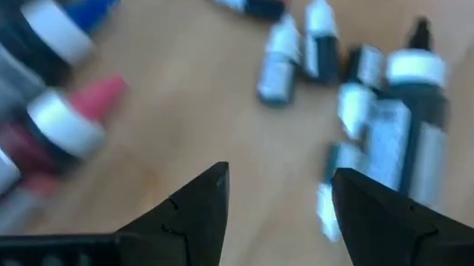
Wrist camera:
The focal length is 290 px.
What horizontal direction, left or right, takes the white cap seen at (417,65) to the small white-capped bottle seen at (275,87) in this picture? Answer: left
Is the small white-capped bottle too wide for the jaws at an opening of 0.8 centimeters? Answer: yes
